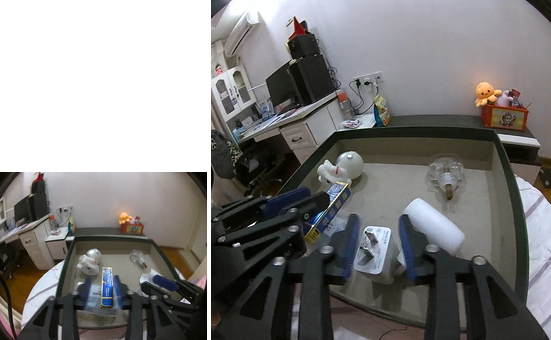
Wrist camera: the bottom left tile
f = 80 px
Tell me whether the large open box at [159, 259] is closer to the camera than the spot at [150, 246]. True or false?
true
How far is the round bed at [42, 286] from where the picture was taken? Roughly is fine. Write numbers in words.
sixteen centimetres
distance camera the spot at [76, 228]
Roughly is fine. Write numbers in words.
one hundred thirteen centimetres
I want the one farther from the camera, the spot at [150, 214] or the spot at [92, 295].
the spot at [150, 214]
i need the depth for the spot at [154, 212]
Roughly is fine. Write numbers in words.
one hundred two centimetres
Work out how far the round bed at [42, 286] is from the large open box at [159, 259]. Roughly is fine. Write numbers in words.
thirty-five centimetres
